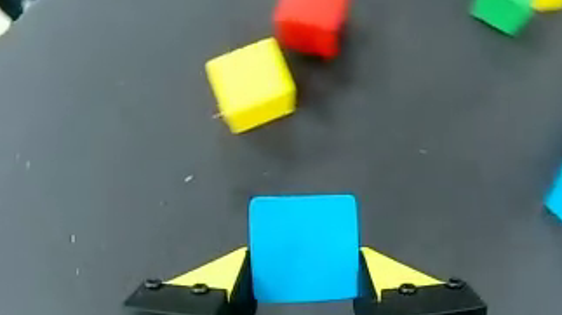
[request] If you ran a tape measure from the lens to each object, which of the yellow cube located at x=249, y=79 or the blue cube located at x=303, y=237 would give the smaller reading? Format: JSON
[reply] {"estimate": "the blue cube"}
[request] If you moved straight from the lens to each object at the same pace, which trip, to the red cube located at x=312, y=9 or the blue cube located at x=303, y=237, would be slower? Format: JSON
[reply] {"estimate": "the red cube"}
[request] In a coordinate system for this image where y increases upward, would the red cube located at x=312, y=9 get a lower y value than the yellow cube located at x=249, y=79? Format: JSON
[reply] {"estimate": "no"}
